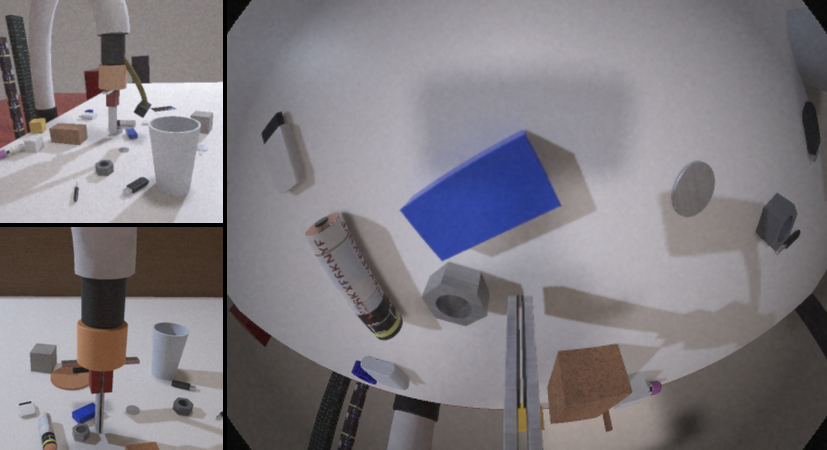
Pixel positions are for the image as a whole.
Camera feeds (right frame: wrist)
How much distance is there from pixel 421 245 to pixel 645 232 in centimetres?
9.6

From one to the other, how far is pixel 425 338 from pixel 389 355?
0.07 meters

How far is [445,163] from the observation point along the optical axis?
0.07 meters

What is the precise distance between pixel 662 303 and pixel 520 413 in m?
0.22

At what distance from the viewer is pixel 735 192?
0.252 feet

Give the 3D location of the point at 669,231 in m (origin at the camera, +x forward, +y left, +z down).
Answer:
(0.087, -0.065, 0.003)

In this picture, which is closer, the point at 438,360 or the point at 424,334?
the point at 424,334

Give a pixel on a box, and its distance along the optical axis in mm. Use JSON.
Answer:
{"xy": [587, 383], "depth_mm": 112}

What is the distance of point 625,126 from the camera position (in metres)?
0.06

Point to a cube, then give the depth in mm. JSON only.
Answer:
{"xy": [637, 390], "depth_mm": 164}

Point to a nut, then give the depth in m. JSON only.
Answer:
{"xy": [457, 285], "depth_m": 0.081}

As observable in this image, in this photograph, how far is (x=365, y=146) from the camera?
0.06 m

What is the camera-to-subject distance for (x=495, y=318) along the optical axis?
112 mm

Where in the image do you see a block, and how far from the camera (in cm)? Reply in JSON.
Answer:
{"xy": [483, 197], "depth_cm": 6.2}

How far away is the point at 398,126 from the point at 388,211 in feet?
0.11

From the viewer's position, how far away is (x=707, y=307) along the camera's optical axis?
5.06 inches

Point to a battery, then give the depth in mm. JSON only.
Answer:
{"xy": [352, 275], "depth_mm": 74}

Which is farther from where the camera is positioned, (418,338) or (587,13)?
(418,338)

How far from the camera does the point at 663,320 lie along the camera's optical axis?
127 millimetres

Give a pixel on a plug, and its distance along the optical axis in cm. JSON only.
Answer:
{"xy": [384, 372], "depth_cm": 14.5}

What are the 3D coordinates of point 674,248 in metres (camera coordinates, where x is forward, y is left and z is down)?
(0.093, -0.073, 0.012)

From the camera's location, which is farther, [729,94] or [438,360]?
[438,360]

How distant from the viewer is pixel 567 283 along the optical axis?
9.9cm
